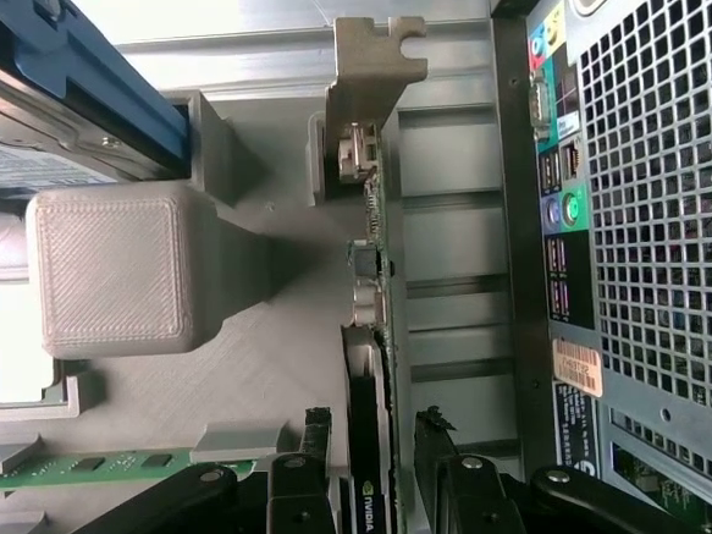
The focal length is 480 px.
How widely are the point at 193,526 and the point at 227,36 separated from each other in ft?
0.679

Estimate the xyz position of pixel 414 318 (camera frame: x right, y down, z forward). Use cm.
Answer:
(2.7, 2.4, 22.4)

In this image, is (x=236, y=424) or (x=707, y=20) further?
(x=236, y=424)

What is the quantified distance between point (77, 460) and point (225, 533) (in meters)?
0.153

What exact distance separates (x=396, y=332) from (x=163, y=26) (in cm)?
17.7

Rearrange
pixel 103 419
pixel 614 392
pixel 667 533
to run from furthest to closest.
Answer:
pixel 103 419
pixel 614 392
pixel 667 533

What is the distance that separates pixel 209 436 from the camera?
0.210 metres

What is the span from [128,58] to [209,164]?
84 mm

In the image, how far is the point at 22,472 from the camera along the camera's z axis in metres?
0.195

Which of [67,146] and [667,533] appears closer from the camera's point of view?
[667,533]

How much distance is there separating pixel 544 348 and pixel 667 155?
10.3cm

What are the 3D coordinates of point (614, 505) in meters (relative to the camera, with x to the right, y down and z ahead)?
(0.047, 0.043, 0.085)

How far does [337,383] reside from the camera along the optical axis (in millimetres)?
219

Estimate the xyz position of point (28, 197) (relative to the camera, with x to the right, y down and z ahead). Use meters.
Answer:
(-0.138, -0.029, 0.201)

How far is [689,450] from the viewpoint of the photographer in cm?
13.0

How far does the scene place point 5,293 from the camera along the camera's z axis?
0.196m

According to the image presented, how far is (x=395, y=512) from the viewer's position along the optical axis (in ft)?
0.470

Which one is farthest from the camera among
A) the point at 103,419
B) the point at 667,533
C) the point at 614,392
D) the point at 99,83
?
the point at 103,419

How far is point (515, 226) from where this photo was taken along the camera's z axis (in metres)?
0.209

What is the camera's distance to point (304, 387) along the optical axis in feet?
0.716

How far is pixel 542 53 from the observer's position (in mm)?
194

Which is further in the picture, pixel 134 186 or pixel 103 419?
pixel 103 419
